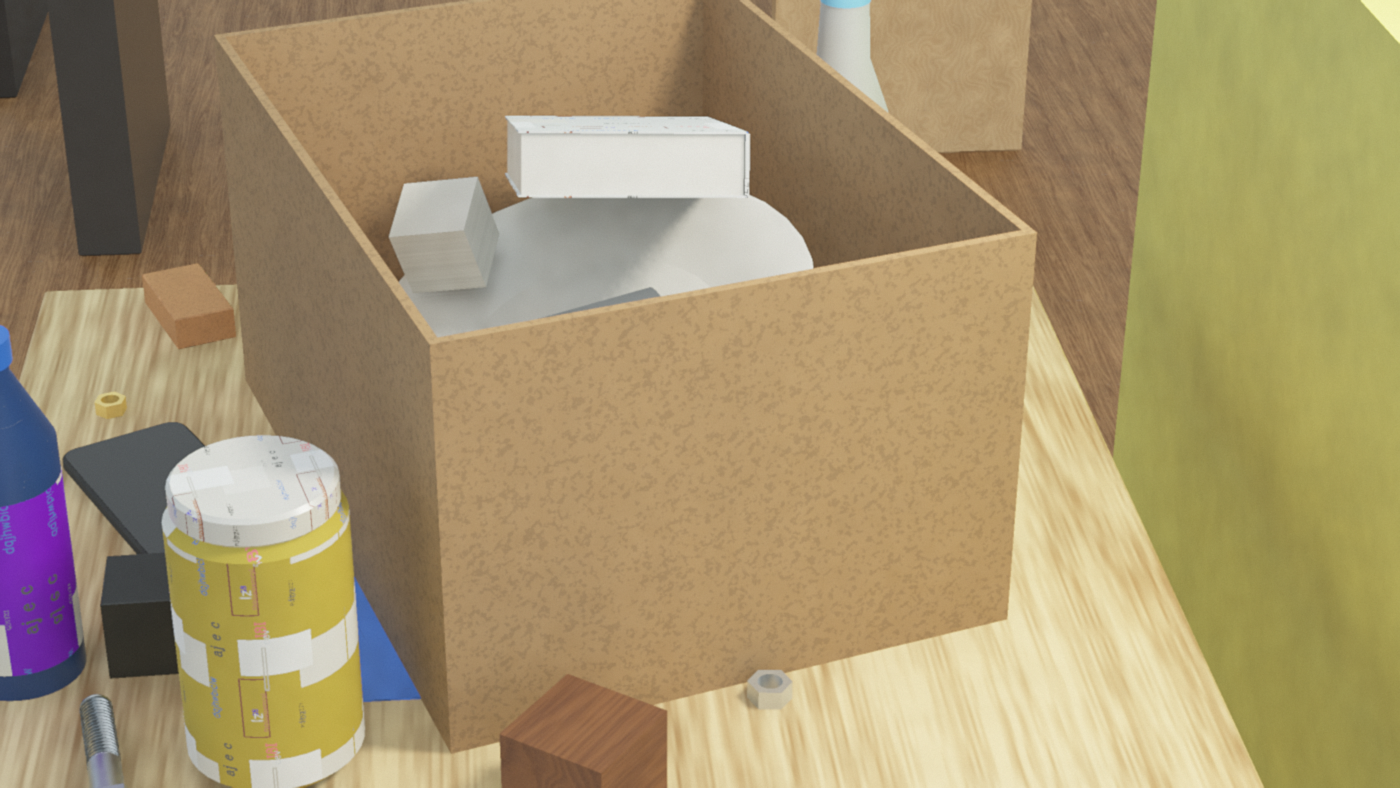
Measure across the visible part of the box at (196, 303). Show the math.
Actual size ≈ 4.6 cm
Endpoints: (153, 313), (225, 298)
Size in the image = √((225 - 153)² + (313 - 298)²) = 74 px
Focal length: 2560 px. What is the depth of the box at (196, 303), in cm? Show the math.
Distance from the camera = focal length × actual size / size in the image = 2560 × 4.6 / 74 = 159.1 cm
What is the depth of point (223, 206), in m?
3.620
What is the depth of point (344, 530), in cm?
115.2
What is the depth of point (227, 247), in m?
3.504
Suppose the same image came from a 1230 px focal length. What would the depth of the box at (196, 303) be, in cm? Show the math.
Distance from the camera = focal length × actual size / size in the image = 1230 × 4.6 / 74 = 76.5 cm
